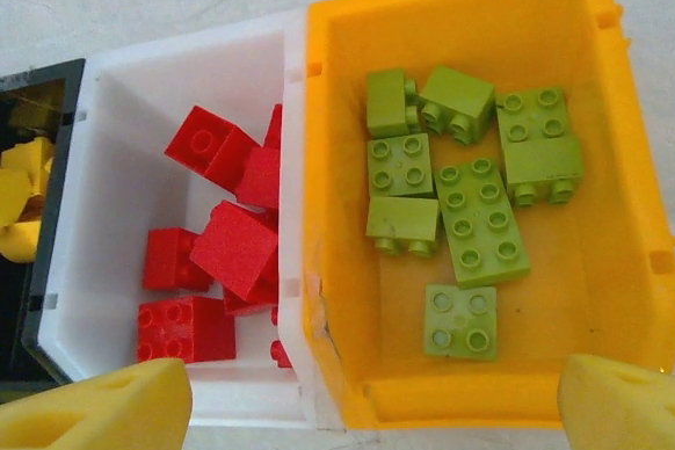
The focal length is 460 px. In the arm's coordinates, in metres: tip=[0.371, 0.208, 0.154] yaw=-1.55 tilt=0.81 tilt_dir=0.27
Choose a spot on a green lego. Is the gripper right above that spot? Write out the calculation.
Green lego: pixel (459, 317)
Where the gripper would land: (432, 370)
Offset right in the picture ≈ 0.011 m
Offset up in the picture ≈ 0.022 m
Picture right, in the arm's axes = (cos(yaw), sin(yaw)) = (cos(-1.55), sin(-1.55)) = (0.021, -1.000)
Picture up, in the arm's axes = (-sin(yaw), cos(yaw)) = (1.000, 0.021)
Move = offset right · picture right + offset up · picture up = 0.011 · (0.021, -1.000) + 0.022 · (1.000, 0.021) = (0.022, -0.011) m
Goal = tip + move = (0.371, 0.208) + (0.022, -0.011) = (0.393, 0.197) m
Distance to move = √(0.022² + (-0.011)²) = 0.025 m
Lined up (within 0.02 m)? 0.025 ≥ 0.02, so no
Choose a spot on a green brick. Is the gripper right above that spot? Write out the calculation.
Green brick: pixel (488, 251)
Where the gripper would land: (432, 370)
Offset right in the picture ≈ 0.026 m
Offset up in the picture ≈ 0.049 m
Picture right, in the arm's axes = (cos(yaw), sin(yaw)) = (cos(-1.55), sin(-1.55)) = (0.021, -1.000)
Picture up, in the arm's axes = (-sin(yaw), cos(yaw)) = (1.000, 0.021)
Move = offset right · picture right + offset up · picture up = 0.026 · (0.021, -1.000) + 0.049 · (1.000, 0.021) = (0.050, -0.025) m
Goal = tip + move = (0.371, 0.208) + (0.050, -0.025) = (0.421, 0.183) m
Distance to move = √(0.050² + (-0.025)²) = 0.056 m
Lined up (within 0.02 m)? 0.056 ≥ 0.02, so no
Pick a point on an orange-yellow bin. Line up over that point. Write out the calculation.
Orange-yellow bin: pixel (535, 22)
Where the gripper would land: (432, 370)
Offset right in the picture ≈ 0.054 m
Offset up in the picture ≈ 0.139 m
Picture right, in the arm's axes = (cos(yaw), sin(yaw)) = (cos(-1.55), sin(-1.55)) = (0.021, -1.000)
Picture up, in the arm's axes = (-sin(yaw), cos(yaw)) = (1.000, 0.021)
Move = offset right · picture right + offset up · picture up = 0.054 · (0.021, -1.000) + 0.139 · (1.000, 0.021) = (0.140, -0.051) m
Goal = tip + move = (0.371, 0.208) + (0.140, -0.051) = (0.511, 0.157) m
Distance to move = √(0.140² + (-0.051)²) = 0.149 m
Lined up before the move (within 0.02 m)? 0.149 ≥ 0.02, so no
